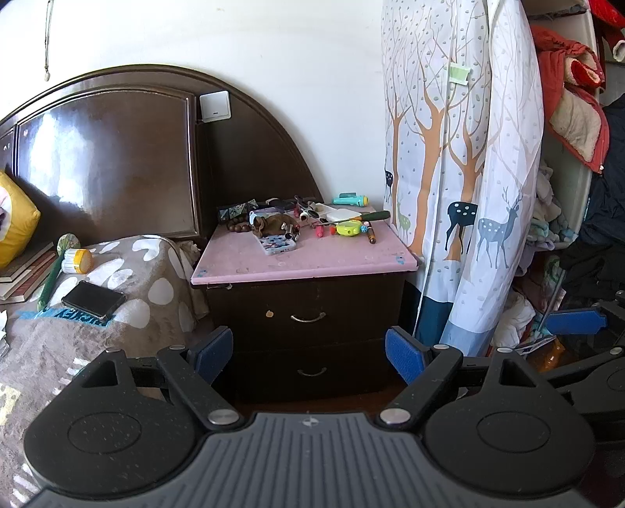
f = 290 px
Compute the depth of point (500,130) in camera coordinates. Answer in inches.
15.1 in

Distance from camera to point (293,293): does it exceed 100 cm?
no

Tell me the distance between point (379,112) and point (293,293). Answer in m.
0.594 m

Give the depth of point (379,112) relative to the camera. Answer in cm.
78.2 cm

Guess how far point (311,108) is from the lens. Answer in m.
0.767 m

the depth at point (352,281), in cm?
60.2 cm

